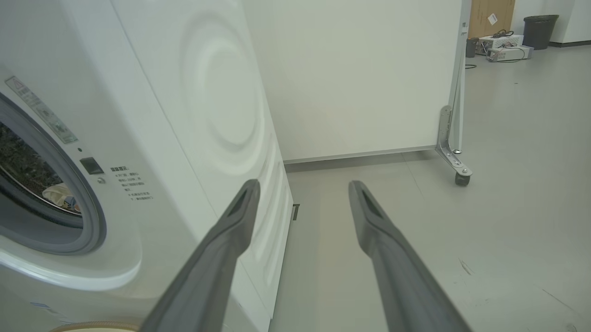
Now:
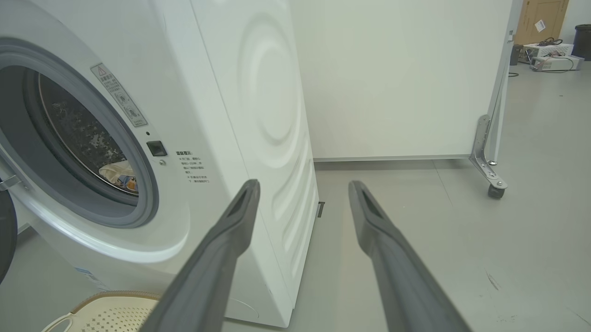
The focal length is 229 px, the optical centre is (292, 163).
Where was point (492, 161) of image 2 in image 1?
[457, 150]
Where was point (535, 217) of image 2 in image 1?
[499, 200]
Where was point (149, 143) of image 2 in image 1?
[82, 161]
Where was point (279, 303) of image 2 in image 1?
[252, 316]
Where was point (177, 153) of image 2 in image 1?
[112, 169]
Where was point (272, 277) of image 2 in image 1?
[242, 291]
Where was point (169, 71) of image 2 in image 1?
[87, 78]
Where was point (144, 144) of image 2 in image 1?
[78, 162]
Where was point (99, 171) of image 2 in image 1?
[43, 194]
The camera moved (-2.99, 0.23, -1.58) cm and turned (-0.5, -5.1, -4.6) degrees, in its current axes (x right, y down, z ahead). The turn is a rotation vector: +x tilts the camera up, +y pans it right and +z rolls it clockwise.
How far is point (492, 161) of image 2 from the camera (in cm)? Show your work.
Same point in image 1: (457, 150)
Lens distortion: small
Corrected for the turn = (457, 150) rotated by (0.5, 5.1, 4.6) degrees = (491, 162)
Shift in x = 491 − 492 = -1 px, too small to triangulate
Depth by eye ≈ 80.7 cm
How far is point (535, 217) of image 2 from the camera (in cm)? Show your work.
Same point in image 1: (499, 200)
Lens distortion: too large to triangulate
Depth by eye ≈ 60.6 cm
